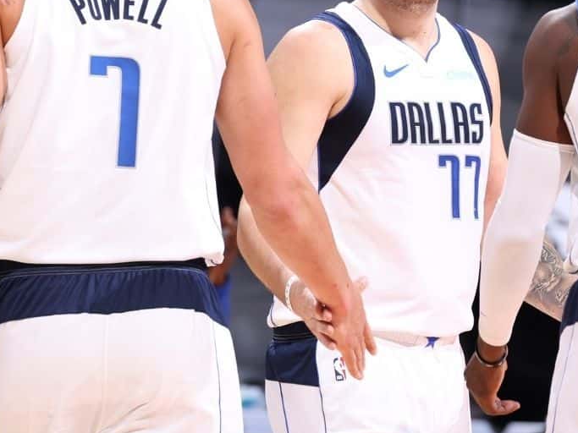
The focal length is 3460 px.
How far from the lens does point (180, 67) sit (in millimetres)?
7645

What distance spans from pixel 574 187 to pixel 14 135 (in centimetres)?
173

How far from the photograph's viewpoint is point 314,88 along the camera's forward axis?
921 centimetres

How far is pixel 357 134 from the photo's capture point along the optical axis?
9217 millimetres

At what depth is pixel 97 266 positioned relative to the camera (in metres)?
7.53

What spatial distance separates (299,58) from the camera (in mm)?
9344

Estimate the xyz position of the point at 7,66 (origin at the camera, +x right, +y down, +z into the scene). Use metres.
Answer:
(-0.62, -0.33, 7.57)

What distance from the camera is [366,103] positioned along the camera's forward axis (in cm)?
924

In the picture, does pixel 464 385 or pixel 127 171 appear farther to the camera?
pixel 464 385

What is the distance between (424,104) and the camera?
9.29 metres

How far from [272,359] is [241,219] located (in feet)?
1.30

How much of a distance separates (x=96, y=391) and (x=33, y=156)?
542 mm

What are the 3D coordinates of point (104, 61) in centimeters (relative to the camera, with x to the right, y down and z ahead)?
(-40, -34, 754)

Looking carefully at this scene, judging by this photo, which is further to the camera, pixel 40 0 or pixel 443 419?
pixel 443 419

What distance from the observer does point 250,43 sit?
314 inches

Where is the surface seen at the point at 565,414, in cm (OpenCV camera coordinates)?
(65, 47, 816)

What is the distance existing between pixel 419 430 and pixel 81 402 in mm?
1751

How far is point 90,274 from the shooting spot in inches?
295

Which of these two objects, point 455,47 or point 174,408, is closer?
point 174,408

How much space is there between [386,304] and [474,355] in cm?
67

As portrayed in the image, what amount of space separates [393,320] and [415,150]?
1.59 ft
